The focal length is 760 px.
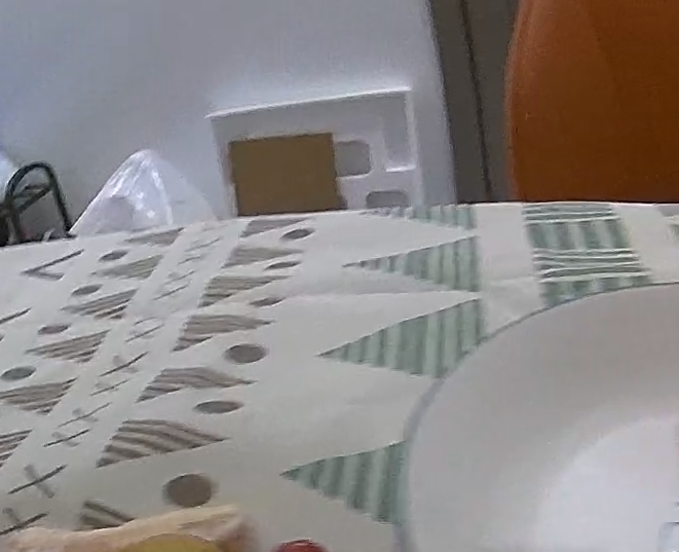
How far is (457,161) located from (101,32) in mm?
884

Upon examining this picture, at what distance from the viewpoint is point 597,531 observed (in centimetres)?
21.9

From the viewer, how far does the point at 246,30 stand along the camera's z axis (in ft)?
5.466

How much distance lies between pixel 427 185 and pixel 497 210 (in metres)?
1.282

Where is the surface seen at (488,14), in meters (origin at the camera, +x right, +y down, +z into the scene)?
(0.329, -0.552, 1.541)

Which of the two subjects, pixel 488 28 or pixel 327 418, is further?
pixel 488 28

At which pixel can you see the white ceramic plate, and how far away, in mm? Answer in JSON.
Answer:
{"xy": [553, 437], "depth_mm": 251}

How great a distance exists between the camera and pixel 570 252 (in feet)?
1.307

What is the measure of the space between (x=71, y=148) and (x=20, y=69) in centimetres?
25.3

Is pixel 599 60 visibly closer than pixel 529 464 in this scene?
No

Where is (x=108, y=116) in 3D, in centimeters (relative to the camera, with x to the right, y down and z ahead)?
(-55.7, -40.7, 182.3)

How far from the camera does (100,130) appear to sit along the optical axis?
6.045 feet

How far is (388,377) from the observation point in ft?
1.032

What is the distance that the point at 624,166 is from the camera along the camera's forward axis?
62.7 cm

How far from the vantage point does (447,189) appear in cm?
172.6

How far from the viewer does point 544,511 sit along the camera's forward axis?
0.228 meters

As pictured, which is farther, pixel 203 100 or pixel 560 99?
pixel 203 100

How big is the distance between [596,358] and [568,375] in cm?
1.4
